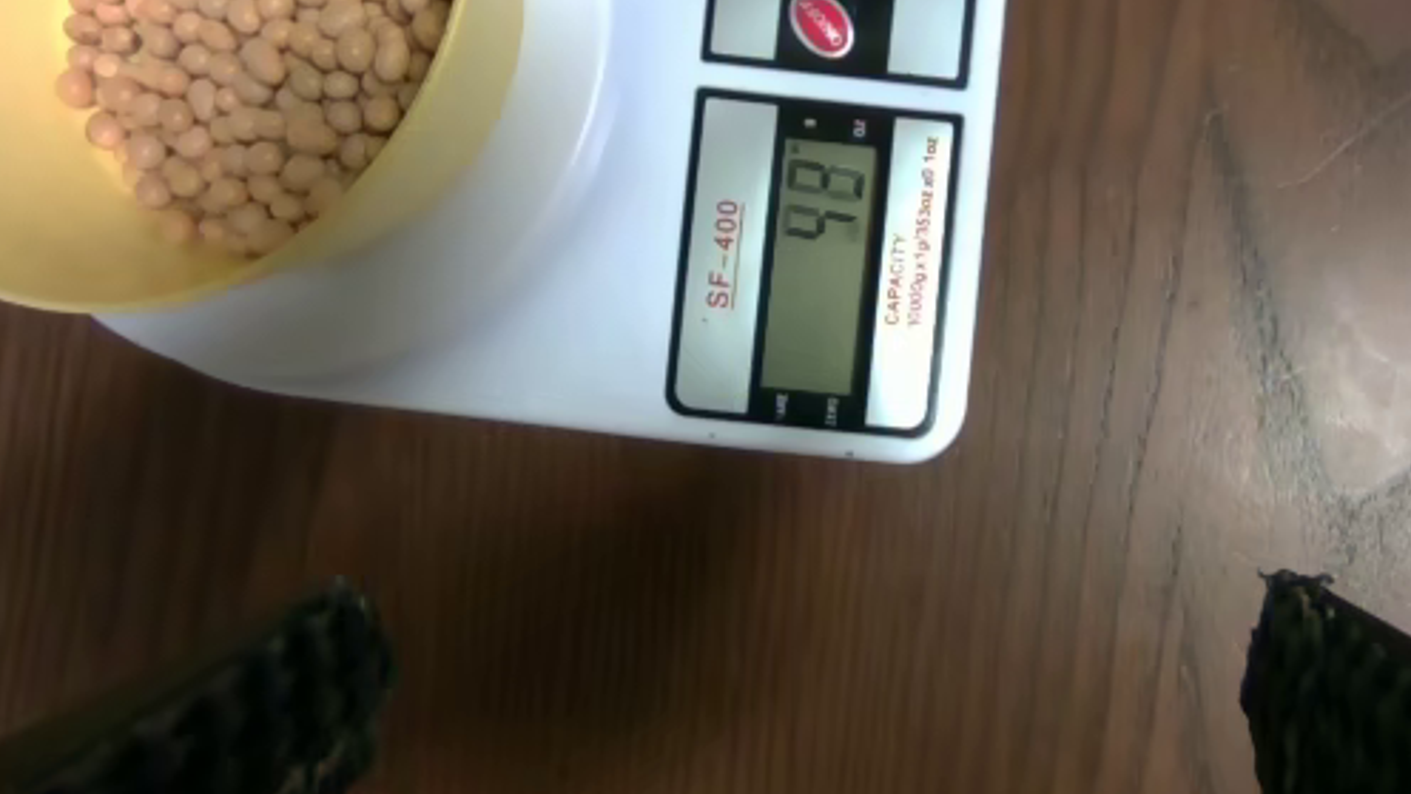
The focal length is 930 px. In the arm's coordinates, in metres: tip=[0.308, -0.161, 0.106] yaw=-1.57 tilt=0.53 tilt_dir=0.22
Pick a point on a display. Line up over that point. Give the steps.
Display: at (829, 169)
Where the gripper would land: (884, 495)
Gap right in the image ≈ -0.011 m
Gap up in the image ≈ 0.070 m
Image right, in the arm's axes = (cos(yaw), sin(yaw)) = (cos(-1.57), sin(-1.57)) = (0.001, -1.000)
Image up, in the arm's axes = (-sin(yaw), cos(yaw)) = (1.000, 0.001)
Move = gap right × image right + gap up × image up = -0.011 × (0.001, -1.000) + 0.070 × (1.000, 0.001) = (0.070, 0.011) m
Goal = tip + move = (0.308, -0.161) + (0.070, 0.011) = (0.378, -0.150) m
Length of the move = √(0.070² + 0.011²) = 0.071 m
Lined up before moving (within 0.02 m)? 0.071 ≥ 0.02, so no
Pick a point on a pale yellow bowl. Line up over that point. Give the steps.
Pale yellow bowl: at (32, 229)
Where the gripper would land: (884, 495)
Gap right in the image ≈ -0.141 m
Gap up in the image ≈ 0.050 m
Image right, in the arm's axes = (cos(yaw), sin(yaw)) = (cos(-1.57), sin(-1.57)) = (0.001, -1.000)
Image up, in the arm's axes = (-sin(yaw), cos(yaw)) = (1.000, 0.001)
Move = gap right × image right + gap up × image up = -0.141 × (0.001, -1.000) + 0.050 × (1.000, 0.001) = (0.050, 0.141) m
Goal = tip + move = (0.308, -0.161) + (0.050, 0.141) = (0.358, -0.020) m
Length of the move = √(0.050² + 0.141²) = 0.150 m
Lined up before moving (within 0.02 m)? 0.150 ≥ 0.02, so no
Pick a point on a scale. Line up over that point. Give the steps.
Scale: at (684, 274)
Where the gripper would land: (884, 495)
Gap right in the image ≈ -0.041 m
Gap up in the image ≈ 0.047 m
Image right, in the arm's axes = (cos(yaw), sin(yaw)) = (cos(-1.57), sin(-1.57)) = (0.001, -1.000)
Image up, in the arm's axes = (-sin(yaw), cos(yaw)) = (1.000, 0.001)
Move = gap right × image right + gap up × image up = -0.041 × (0.001, -1.000) + 0.047 × (1.000, 0.001) = (0.047, 0.041) m
Goal = tip + move = (0.308, -0.161) + (0.047, 0.041) = (0.355, -0.120) m
Length of the move = √(0.047² + 0.041²) = 0.062 m
Lined up before moving (within 0.02 m)? 0.062 ≥ 0.02, so no
